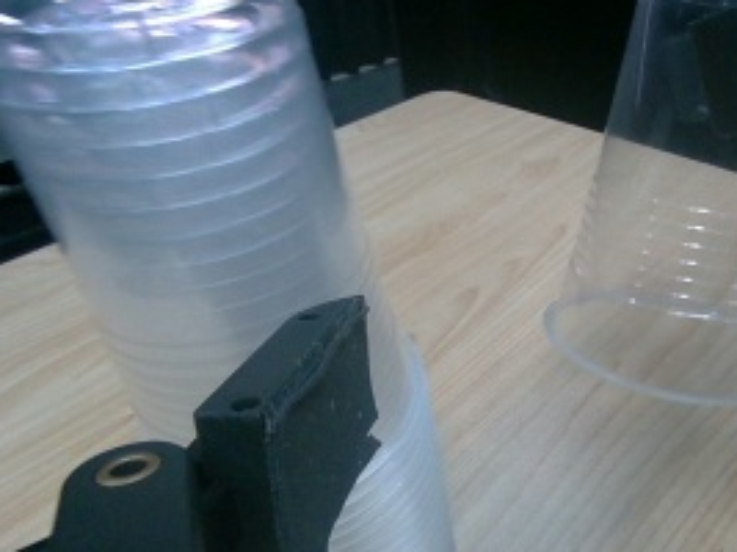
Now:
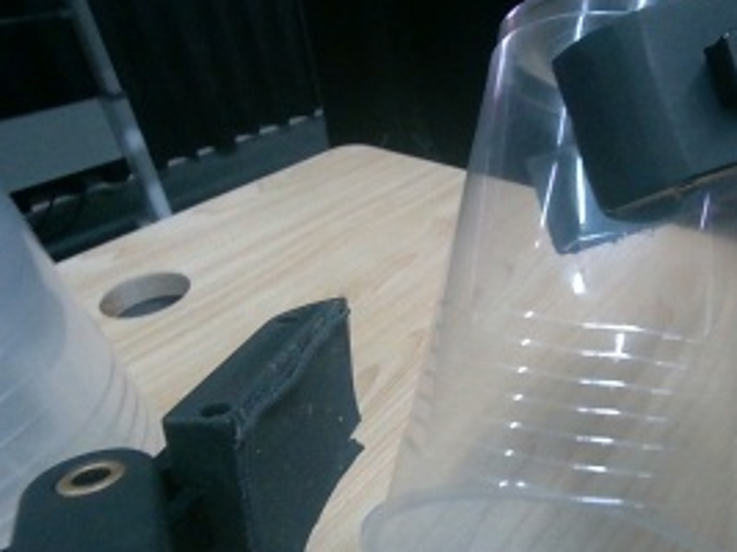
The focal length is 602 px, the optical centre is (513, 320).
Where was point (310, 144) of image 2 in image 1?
[387, 90]
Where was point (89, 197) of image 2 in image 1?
hidden
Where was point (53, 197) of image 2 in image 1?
hidden
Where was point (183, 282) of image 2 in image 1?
hidden
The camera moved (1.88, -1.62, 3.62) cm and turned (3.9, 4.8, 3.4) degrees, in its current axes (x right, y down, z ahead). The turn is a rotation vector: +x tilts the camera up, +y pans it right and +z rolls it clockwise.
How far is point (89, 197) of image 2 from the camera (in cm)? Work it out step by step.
In image 1: hidden, so can't triangulate
Depth by eye ≈ 183.3 cm
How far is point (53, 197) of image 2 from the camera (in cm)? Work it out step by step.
In image 1: hidden, so can't triangulate
Depth by eye ≈ 174.7 cm
